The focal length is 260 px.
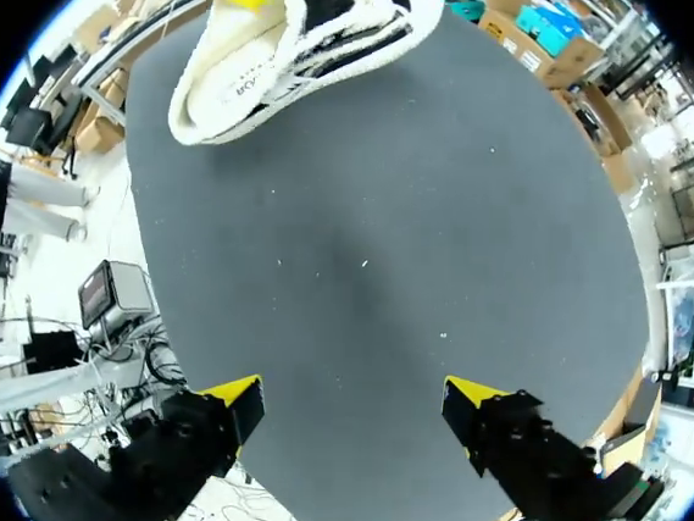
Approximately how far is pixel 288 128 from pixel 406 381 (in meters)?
0.286

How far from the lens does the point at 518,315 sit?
8.71 inches

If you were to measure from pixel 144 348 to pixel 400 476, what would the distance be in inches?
42.92

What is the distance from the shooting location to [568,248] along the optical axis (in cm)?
23.5

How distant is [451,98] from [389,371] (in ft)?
1.091

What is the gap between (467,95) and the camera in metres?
0.269

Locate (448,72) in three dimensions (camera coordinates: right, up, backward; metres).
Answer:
(0.143, 0.276, -0.276)

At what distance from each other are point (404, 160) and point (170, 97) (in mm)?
376

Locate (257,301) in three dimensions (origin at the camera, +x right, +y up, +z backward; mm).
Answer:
(-81, -37, -222)

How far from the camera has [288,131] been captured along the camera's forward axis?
9.95 inches

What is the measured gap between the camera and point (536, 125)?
267 mm

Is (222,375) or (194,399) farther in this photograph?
(222,375)

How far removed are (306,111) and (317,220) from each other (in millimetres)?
138

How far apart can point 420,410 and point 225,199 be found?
28.6 cm

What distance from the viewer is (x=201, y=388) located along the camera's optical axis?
0.676ft

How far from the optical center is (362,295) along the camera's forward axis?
223 mm

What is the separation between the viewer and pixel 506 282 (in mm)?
227

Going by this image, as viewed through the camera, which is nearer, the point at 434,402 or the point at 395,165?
the point at 434,402

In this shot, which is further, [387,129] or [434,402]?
[387,129]

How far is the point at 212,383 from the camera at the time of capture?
208 mm

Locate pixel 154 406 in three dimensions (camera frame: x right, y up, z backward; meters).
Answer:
(-0.669, -0.481, -0.584)
